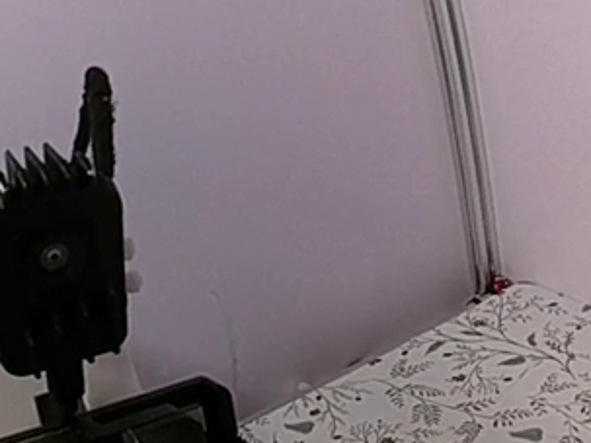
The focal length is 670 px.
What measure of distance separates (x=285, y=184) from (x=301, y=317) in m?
0.158

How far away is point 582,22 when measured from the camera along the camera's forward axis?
1.959 feet

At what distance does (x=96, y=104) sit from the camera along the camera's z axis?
192 millimetres

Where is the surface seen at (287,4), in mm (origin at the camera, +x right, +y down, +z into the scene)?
(-8, -230, 683)

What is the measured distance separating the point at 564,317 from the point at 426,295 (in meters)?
0.192

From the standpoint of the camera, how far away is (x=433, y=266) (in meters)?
0.842

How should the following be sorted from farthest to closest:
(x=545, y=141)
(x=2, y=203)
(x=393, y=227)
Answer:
(x=393, y=227) → (x=545, y=141) → (x=2, y=203)

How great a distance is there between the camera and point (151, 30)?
2.057ft

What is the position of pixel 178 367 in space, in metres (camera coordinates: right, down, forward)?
(-0.129, 0.160, 0.710)

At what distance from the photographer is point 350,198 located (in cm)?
76.4

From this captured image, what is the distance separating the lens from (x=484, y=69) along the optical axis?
0.751 metres

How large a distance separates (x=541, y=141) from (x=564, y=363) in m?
0.247

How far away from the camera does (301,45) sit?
0.700m

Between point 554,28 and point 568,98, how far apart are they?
7.5cm

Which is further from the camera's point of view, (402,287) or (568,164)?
(402,287)

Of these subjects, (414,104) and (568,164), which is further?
(414,104)

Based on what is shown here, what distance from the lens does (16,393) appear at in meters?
0.176

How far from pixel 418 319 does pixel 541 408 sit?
11.12 inches

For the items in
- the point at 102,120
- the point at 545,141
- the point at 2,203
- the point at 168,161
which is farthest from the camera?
the point at 545,141

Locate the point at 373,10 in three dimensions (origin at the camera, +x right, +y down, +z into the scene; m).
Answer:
(0.088, -0.240, 0.730)

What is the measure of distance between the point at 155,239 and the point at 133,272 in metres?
0.041

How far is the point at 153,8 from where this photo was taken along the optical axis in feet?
2.044

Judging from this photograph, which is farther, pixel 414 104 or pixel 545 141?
pixel 414 104
